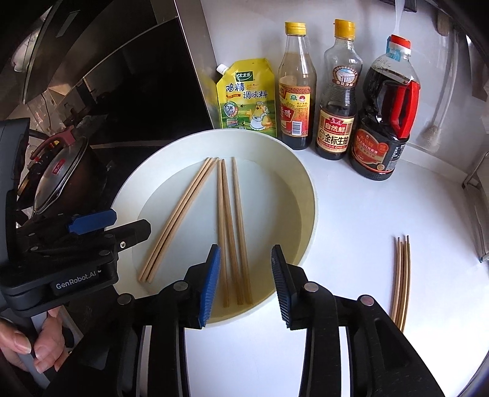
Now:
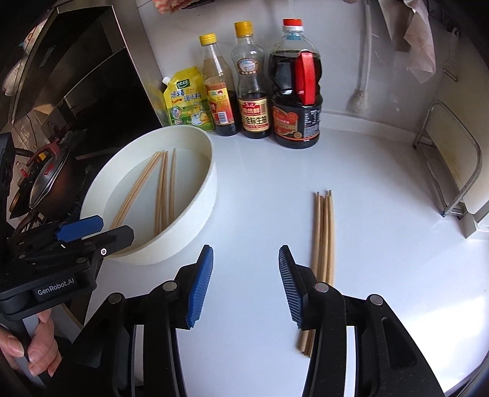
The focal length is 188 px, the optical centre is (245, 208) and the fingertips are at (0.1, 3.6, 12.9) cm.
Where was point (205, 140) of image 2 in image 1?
[287, 157]
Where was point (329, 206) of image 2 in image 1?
[408, 254]
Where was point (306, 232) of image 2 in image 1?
[387, 278]
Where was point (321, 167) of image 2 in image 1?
[397, 206]
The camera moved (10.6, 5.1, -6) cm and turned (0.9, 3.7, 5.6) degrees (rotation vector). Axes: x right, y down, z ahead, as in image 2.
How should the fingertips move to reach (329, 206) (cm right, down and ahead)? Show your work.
Match in image 1: (408, 254)
Lens distortion: too large to triangulate
Depth by eye ≈ 27.0 cm
Right of the camera ≈ 12.8 cm
Down from the camera ≈ -0.2 cm
From the fingertips = (right, down, depth) − fingertips = (12.8, -0.2, 27.0) − (0.1, 3.6, 12.9) = (12.7, -3.8, 14.1) cm
Between the fingers? no
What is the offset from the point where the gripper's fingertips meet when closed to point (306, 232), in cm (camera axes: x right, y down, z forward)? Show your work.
Match in image 1: (387, 278)
Lens distortion: too large to triangulate
Depth by eye ≈ 26.1 cm
Right of the camera ≈ 8.8 cm
Down from the camera ≈ 3.5 cm
From the fingertips = (right, down, depth) − fingertips = (8.8, 3.5, 26.1) − (0.1, 3.6, 12.9) = (8.7, -0.1, 13.2) cm
Between the fingers? no
